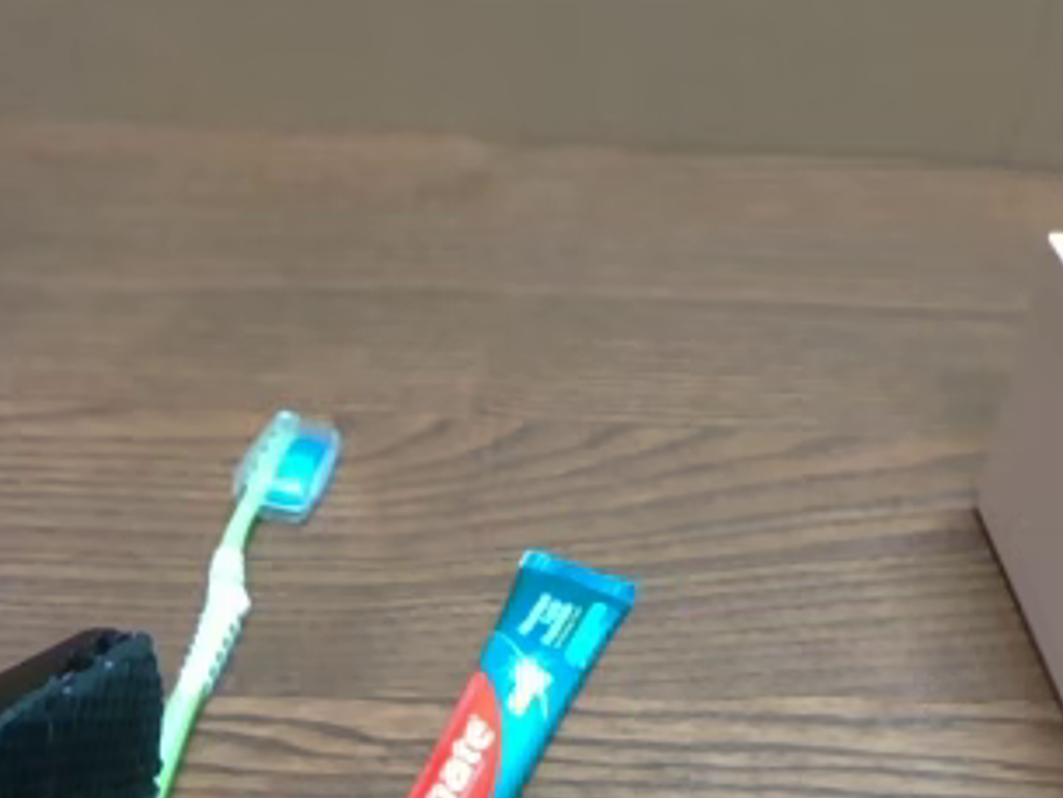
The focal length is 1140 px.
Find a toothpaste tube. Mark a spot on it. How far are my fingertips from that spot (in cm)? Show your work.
Where the fingertips would meet: pixel (682, 700), depth ≈ 9.5 cm
Toothpaste tube: pixel (569, 604), depth ≈ 31.5 cm
Forward = object depth - fingertip depth = 31.5 - 9.5 = 22.0 cm
Right of the fingertips ≈ -3.4 cm
Down from the fingertips ≈ 5.1 cm
Distance = √(forward² + right² + down²) = √(22.0² + (-3.4)² + 5.1²) = 22.8 cm
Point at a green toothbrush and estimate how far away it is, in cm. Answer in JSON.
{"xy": [291, 458], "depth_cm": 35.8}
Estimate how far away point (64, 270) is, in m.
0.46
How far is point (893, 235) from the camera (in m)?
0.55
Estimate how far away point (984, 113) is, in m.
0.62
